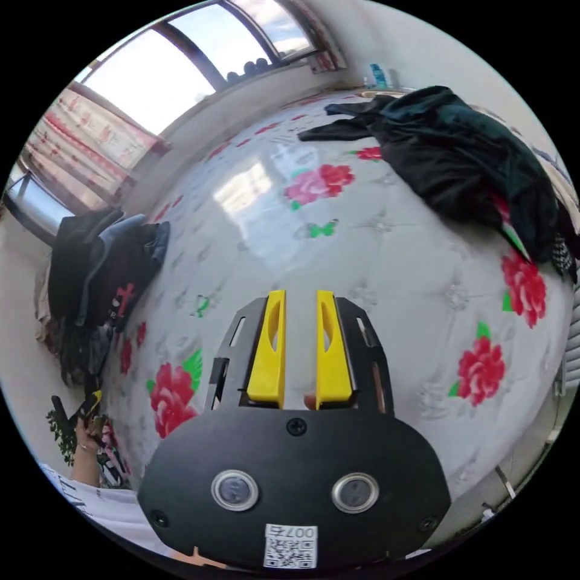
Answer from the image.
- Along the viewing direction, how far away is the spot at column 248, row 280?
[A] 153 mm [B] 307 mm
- [B] 307 mm
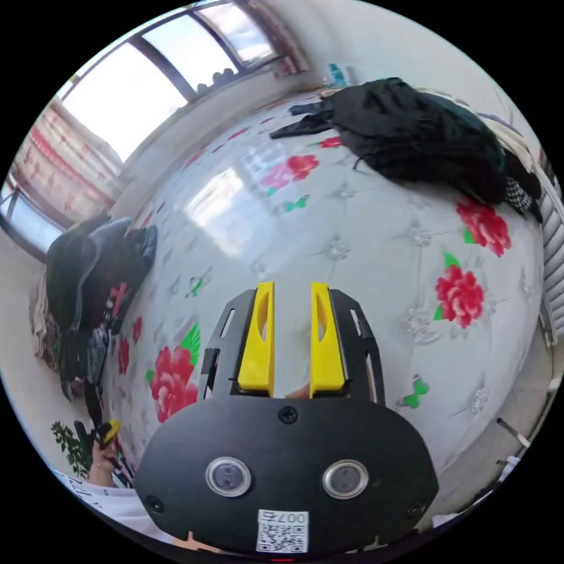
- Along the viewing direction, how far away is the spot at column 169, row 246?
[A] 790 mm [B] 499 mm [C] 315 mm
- [B] 499 mm
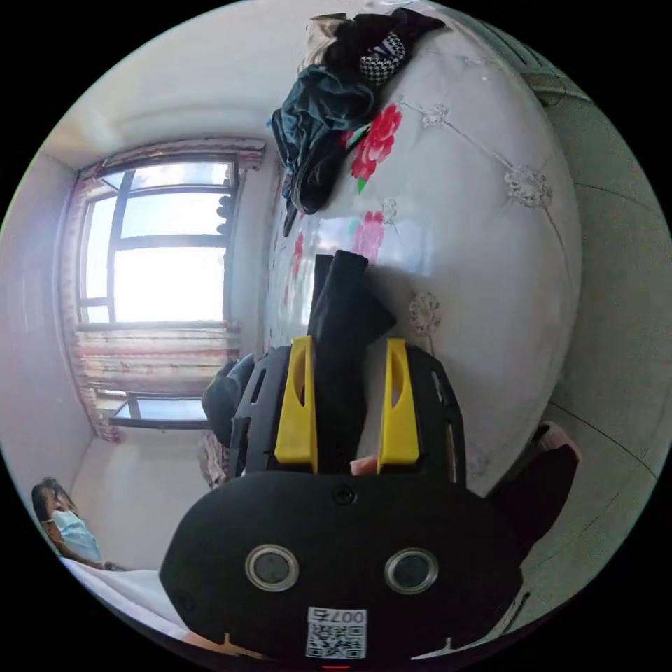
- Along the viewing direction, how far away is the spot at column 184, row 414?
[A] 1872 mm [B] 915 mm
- [A] 1872 mm
